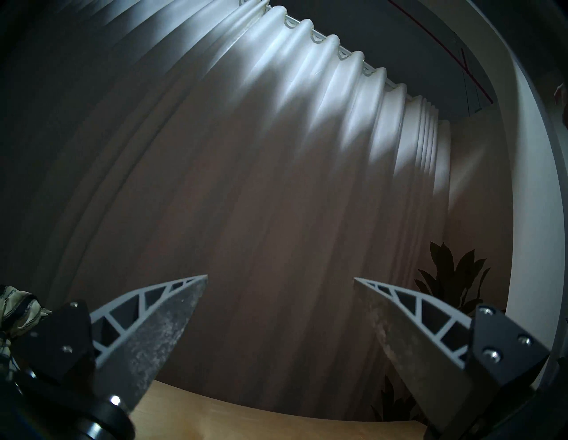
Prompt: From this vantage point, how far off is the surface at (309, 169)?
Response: Its depth is about 117.9 cm.

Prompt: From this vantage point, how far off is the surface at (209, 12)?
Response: Its depth is about 117.1 cm.

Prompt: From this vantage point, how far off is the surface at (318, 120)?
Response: Its depth is about 128.7 cm.

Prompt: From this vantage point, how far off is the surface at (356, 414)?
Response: Its depth is about 96.9 cm.

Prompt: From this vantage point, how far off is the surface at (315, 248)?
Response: Its depth is about 108.8 cm.

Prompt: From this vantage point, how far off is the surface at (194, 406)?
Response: Its depth is about 34.7 cm.

